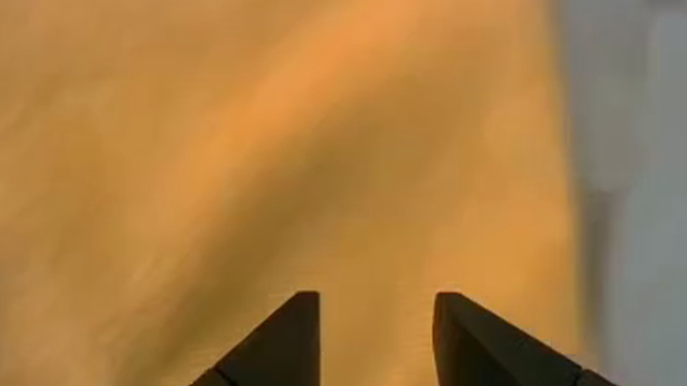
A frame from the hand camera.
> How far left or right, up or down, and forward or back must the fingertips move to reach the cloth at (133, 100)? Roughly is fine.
57mm to the left / 33mm up / 47mm forward
